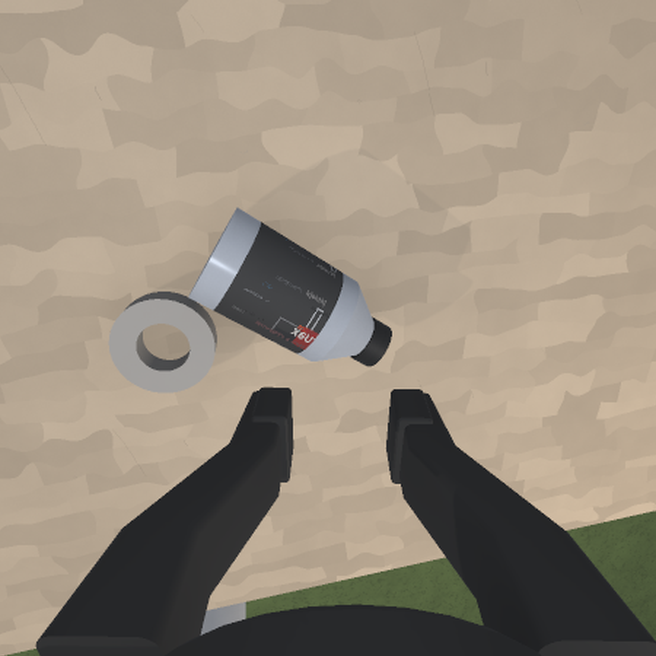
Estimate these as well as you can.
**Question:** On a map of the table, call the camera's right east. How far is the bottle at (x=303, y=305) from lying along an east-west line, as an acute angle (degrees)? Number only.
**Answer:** 33

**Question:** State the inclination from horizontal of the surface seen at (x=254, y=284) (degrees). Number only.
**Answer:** 2

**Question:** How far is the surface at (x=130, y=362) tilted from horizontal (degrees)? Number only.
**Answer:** 1

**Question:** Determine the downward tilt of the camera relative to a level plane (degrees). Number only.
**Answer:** 69

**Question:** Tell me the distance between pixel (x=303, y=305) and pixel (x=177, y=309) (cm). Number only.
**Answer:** 8

